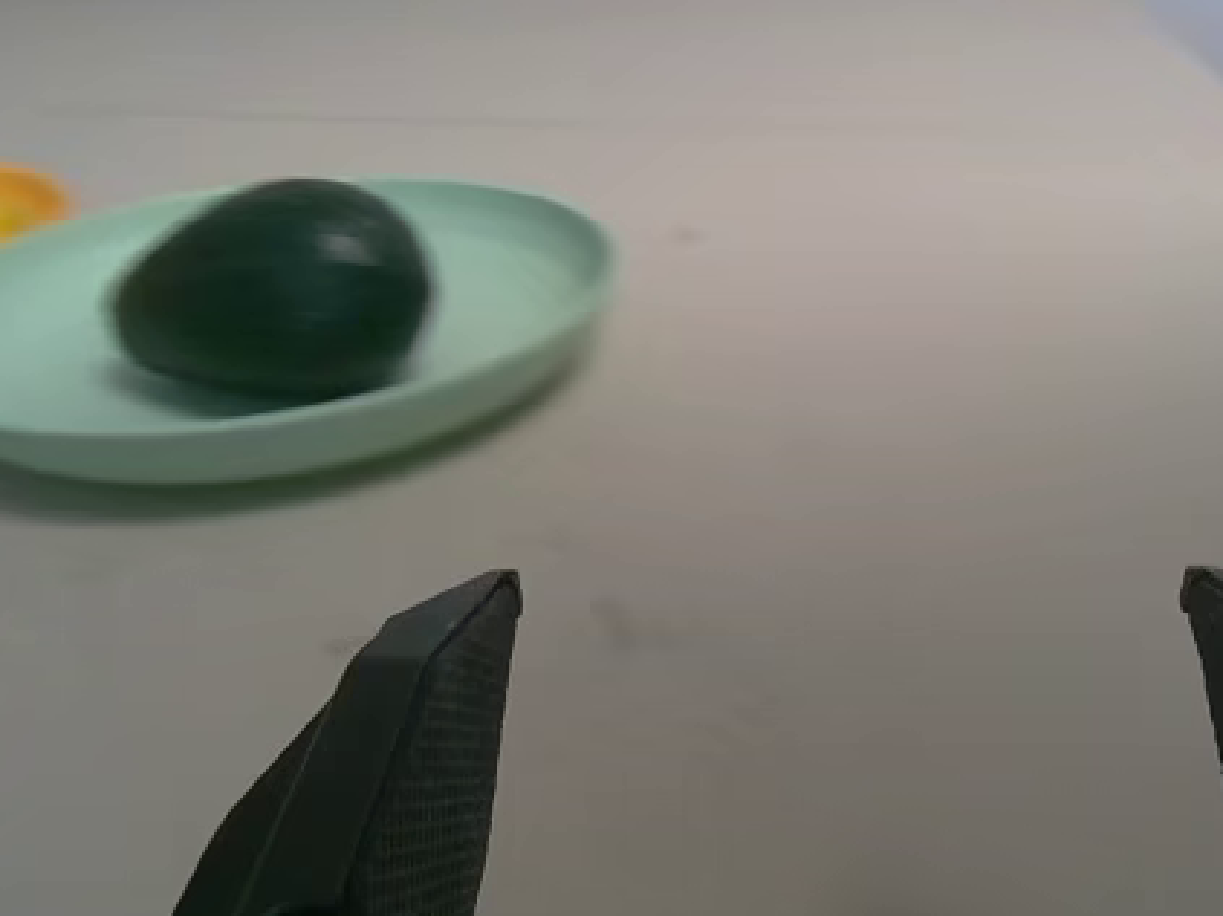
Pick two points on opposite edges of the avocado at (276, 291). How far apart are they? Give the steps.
Actual span ~ 7.1 cm
Edges: (117, 291), (432, 291)
Span in pixels = 432 - 117 = 315 px
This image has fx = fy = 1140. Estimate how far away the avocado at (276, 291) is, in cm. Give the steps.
Distance = focal length * actual span / span in pixels = 1140 * 7.1 / 315 = 25.7 cm
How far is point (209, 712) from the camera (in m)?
0.199
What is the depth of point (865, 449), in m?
0.272
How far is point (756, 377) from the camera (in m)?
0.304
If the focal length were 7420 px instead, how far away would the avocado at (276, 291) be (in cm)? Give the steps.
Distance = focal length * actual span / span in pixels = 7420 * 7.1 / 315 = 167.2 cm
